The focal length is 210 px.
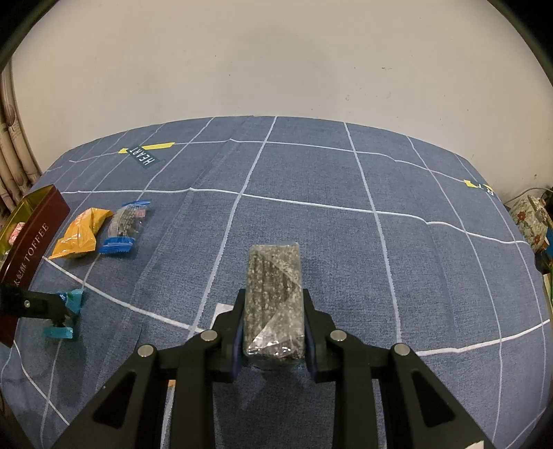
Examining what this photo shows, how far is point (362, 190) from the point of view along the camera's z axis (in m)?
0.204

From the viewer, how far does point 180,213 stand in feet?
0.606

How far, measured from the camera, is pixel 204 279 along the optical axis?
0.461ft

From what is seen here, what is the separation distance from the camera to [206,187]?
210 millimetres

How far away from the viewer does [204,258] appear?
0.152 m

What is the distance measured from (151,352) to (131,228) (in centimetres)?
14.0

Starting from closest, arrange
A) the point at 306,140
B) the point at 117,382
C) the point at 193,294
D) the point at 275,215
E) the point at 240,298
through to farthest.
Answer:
the point at 117,382 < the point at 240,298 < the point at 193,294 < the point at 275,215 < the point at 306,140

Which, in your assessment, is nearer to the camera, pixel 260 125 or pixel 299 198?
pixel 299 198

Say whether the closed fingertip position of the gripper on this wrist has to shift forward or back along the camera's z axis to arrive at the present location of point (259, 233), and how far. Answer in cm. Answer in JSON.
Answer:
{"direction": "forward", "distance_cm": 3.8}

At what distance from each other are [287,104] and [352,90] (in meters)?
0.123

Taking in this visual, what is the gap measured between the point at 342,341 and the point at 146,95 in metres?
0.551

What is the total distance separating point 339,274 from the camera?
14.1 centimetres

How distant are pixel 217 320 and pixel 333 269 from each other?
89 millimetres

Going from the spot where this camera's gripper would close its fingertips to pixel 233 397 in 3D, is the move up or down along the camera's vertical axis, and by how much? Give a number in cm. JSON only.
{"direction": "down", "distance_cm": 4.9}

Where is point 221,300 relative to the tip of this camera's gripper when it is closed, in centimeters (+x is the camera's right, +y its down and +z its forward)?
(-3.4, 0.3, 0.1)

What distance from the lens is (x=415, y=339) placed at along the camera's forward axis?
0.104 m

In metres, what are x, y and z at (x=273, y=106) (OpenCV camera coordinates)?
(0.001, -0.248, 0.344)

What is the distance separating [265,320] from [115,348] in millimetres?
113

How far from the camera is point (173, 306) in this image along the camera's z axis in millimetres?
126

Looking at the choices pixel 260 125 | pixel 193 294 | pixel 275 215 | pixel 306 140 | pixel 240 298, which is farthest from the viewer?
pixel 260 125

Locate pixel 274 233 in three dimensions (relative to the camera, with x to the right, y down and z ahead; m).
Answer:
(0.001, -0.004, 0.166)

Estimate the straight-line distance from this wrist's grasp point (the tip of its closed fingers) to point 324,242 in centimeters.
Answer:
5.9

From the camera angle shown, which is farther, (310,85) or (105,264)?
(310,85)

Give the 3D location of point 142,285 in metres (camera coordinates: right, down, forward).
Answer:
(-0.098, 0.035, 0.136)

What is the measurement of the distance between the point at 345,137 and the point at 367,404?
0.336m

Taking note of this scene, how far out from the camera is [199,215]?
0.597ft

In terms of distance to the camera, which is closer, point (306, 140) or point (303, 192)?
point (303, 192)
